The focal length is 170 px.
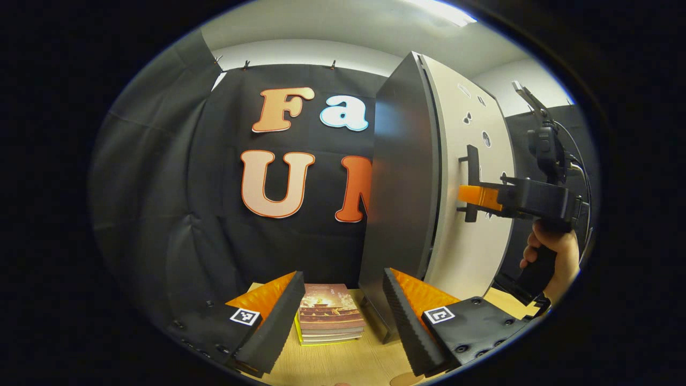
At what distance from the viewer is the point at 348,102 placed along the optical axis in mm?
738

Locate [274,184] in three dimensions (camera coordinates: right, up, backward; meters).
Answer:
(-0.269, 0.054, -0.663)

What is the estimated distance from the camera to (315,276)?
0.677 m

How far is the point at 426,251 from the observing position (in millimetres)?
268

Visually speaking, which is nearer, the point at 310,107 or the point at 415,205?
the point at 415,205

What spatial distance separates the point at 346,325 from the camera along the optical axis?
12.30 inches

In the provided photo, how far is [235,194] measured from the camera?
638 millimetres

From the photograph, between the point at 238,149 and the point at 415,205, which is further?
the point at 238,149

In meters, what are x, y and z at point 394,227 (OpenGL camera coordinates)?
(0.133, -0.087, -0.400)

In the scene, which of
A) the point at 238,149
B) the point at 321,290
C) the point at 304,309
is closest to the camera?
the point at 304,309

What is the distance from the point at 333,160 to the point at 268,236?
0.455m

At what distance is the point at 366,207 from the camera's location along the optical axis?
718 mm

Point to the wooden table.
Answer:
(343, 364)

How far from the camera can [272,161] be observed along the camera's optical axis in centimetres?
66.1

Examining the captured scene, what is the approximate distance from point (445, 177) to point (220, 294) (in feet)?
3.422

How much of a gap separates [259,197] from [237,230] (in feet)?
0.677

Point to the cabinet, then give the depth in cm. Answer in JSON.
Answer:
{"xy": [399, 187], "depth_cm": 39.8}

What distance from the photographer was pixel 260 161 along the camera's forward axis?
2.119 ft

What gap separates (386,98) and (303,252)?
748 millimetres

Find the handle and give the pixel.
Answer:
[471, 179]
